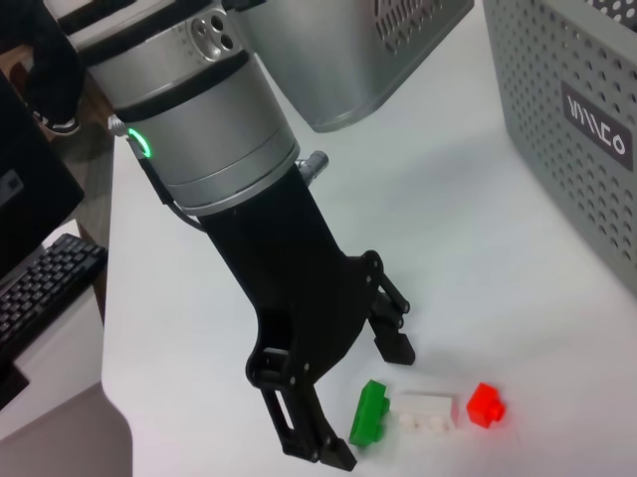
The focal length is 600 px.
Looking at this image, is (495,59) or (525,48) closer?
(525,48)

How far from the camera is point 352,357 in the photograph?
356 mm

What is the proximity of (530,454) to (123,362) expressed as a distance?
0.271 meters

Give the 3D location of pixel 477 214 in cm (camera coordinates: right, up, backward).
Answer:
(10.0, 1.8, -39.8)

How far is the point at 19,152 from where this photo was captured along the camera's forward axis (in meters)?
0.721

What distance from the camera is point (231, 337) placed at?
0.400m

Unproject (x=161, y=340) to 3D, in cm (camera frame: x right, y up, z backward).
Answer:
(-11.3, -6.9, -42.1)

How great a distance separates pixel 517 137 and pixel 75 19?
0.286m

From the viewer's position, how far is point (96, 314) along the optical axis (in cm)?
78.5

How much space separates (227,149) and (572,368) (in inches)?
8.15

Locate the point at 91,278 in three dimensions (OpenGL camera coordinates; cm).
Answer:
(-31.9, -5.0, -83.0)

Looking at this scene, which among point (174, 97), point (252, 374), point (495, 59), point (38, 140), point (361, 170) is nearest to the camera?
point (174, 97)

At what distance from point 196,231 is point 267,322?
0.258 m

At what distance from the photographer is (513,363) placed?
0.318 metres

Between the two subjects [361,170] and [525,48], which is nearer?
[525,48]

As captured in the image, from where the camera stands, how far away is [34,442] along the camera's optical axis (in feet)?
2.215

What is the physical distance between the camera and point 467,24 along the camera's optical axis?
56.5 centimetres

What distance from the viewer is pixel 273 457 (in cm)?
33.0

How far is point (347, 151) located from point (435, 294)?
173mm

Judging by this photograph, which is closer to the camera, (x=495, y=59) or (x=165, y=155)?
(x=165, y=155)

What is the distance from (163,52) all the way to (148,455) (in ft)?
0.834

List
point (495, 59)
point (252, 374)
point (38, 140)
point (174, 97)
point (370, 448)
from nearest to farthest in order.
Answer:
1. point (174, 97)
2. point (252, 374)
3. point (370, 448)
4. point (495, 59)
5. point (38, 140)

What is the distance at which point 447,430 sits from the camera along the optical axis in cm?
30.5
